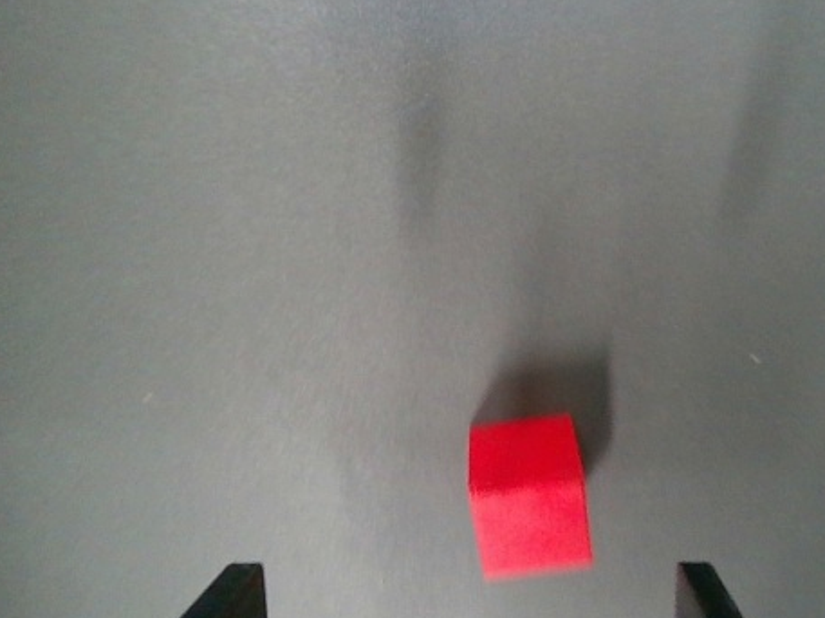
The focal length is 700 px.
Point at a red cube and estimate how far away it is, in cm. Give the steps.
Pixel: (528, 483)
Edge pixels: (518, 421), (538, 572)
Span in pixels = sqrt((538 - 518)^2 + (572 - 421)^2) = 152 px
True span ≈ 4.9 cm
Depth = focal length * true span / span in pixels = 700 * 4.9 / 152 = 22.6 cm
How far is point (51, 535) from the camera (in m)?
0.255
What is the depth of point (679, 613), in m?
0.144
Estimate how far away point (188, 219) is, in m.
0.209
